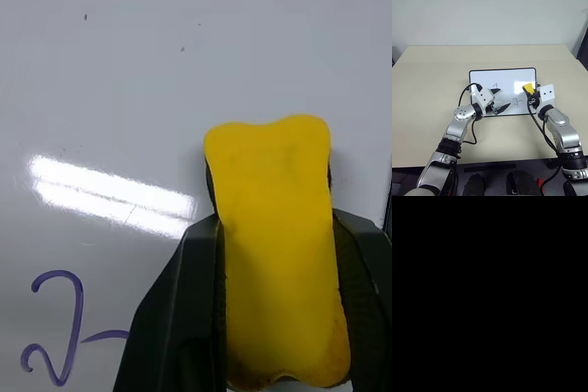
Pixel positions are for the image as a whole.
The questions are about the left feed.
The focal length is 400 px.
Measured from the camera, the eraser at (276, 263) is 9.2 cm away.
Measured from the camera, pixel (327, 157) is 10.2 cm away.
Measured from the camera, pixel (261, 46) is 13.2 cm away.
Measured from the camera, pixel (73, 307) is 12.0 cm away.
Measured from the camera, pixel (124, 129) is 13.2 cm away.
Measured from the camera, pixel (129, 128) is 13.2 cm away.
